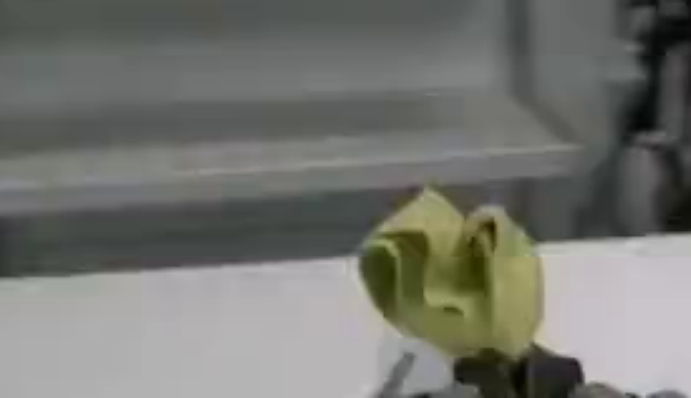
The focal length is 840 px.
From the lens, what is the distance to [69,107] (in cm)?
144.1

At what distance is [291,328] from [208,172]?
22.72 inches

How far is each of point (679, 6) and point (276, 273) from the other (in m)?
0.917

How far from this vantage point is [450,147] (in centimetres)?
117.8

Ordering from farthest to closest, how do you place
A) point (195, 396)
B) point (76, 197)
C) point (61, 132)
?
1. point (61, 132)
2. point (76, 197)
3. point (195, 396)

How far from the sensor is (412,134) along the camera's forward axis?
1.245 metres

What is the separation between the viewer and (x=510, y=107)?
1.376 meters

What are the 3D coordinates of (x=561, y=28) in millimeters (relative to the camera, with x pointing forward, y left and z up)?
(1207, -323, 255)

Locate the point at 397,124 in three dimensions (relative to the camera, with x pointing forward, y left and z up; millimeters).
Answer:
(1309, -84, 117)

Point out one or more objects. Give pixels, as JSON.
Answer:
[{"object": "cloth", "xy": [452, 273]}]

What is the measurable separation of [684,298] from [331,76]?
0.970m

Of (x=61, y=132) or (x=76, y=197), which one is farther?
(x=61, y=132)

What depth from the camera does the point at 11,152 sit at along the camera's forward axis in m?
1.248

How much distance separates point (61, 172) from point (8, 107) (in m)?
0.353

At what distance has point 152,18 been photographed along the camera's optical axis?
140.8 cm

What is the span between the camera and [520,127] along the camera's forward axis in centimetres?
126.0

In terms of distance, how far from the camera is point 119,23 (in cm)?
140.8

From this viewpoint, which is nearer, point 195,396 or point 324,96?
point 195,396
